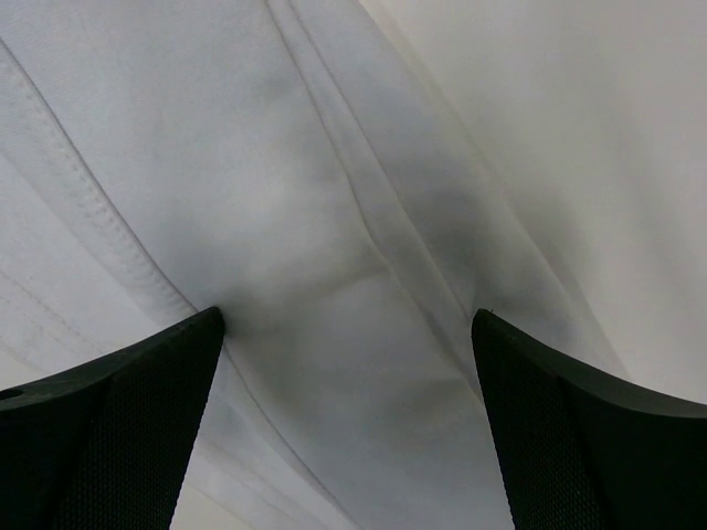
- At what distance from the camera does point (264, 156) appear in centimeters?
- ~13.3 cm.
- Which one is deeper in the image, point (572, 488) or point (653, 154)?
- Point (653, 154).
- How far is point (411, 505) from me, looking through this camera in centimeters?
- ~17.6 cm.
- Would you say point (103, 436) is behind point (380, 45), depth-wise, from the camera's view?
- No.
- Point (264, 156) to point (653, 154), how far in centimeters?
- ~12.5 cm.
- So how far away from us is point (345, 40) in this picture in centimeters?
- ~12.3 cm.
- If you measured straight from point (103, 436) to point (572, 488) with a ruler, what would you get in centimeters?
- ~8.7 cm.
